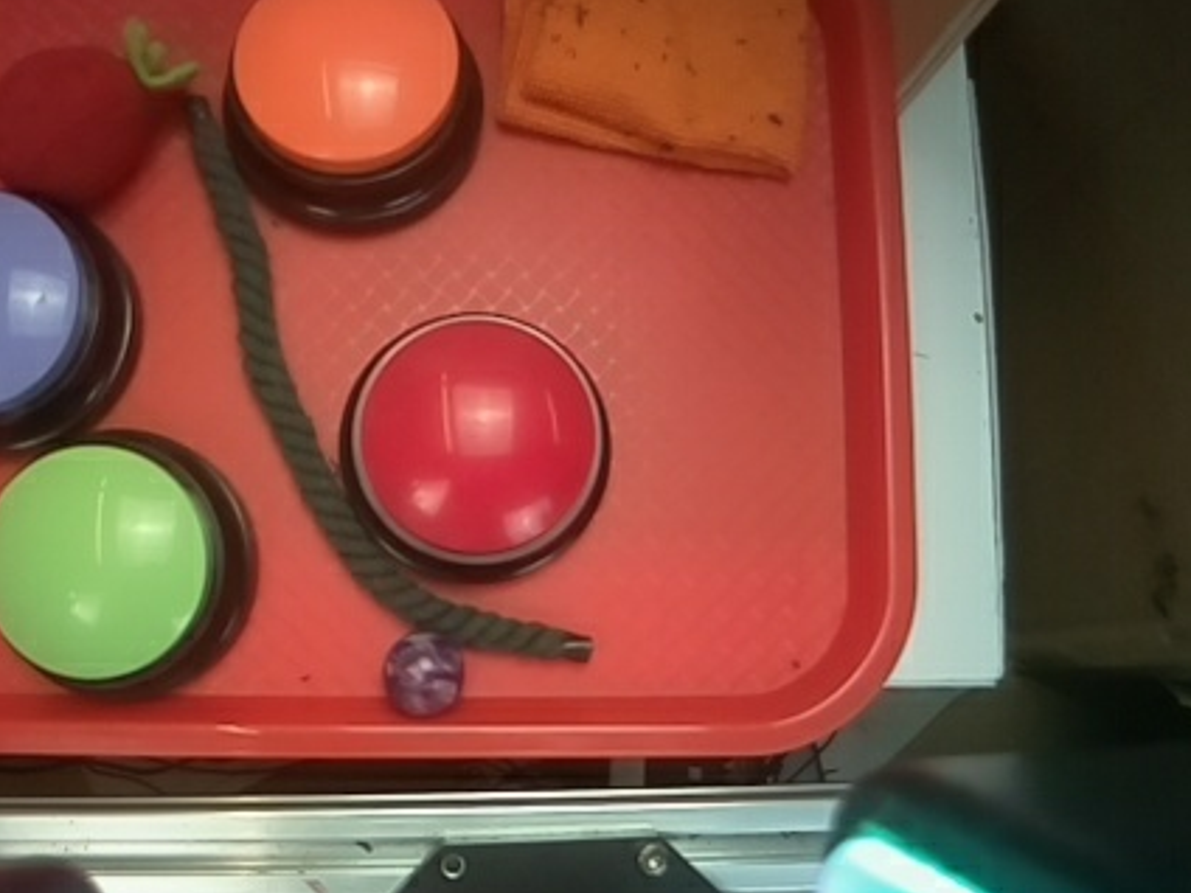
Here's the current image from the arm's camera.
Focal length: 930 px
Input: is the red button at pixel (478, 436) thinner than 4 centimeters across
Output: No.
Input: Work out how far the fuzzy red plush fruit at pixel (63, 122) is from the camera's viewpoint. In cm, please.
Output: Around 27.6 centimeters.
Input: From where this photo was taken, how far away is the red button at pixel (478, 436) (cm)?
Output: Around 27.8 centimeters.
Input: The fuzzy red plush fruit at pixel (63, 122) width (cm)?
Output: Around 4.6 centimeters.
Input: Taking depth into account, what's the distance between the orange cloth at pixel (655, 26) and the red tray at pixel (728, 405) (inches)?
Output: Around 5.0 inches.
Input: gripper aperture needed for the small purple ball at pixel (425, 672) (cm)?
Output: Around 2.3 centimeters.
